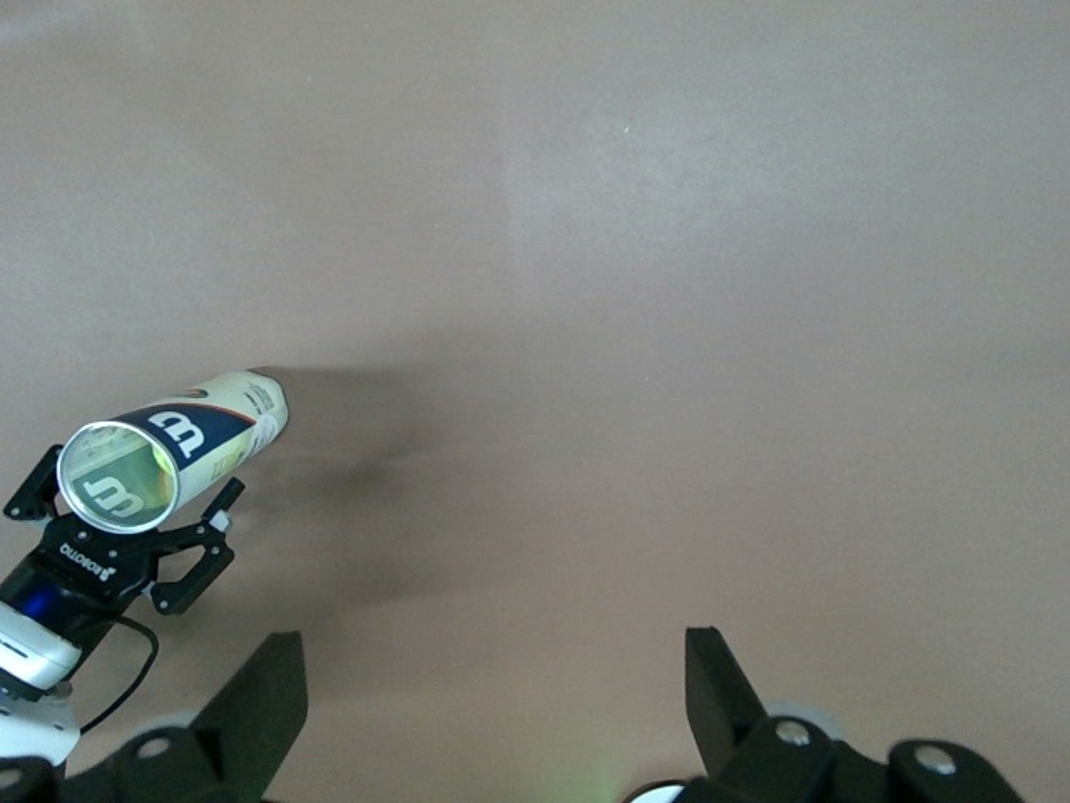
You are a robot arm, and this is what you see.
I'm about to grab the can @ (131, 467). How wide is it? 3 inches
